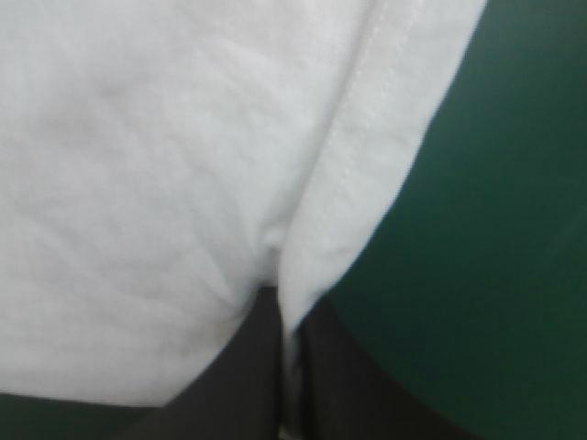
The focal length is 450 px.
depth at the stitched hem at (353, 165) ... 10.2 centimetres.
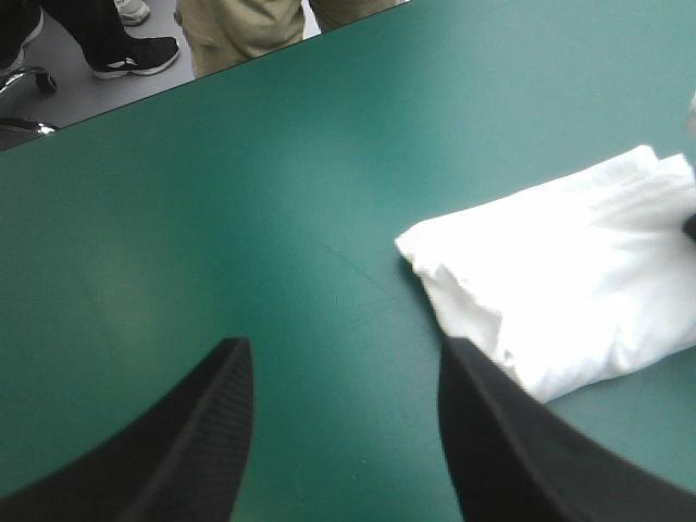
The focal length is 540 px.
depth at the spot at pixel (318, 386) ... 43.3 centimetres.
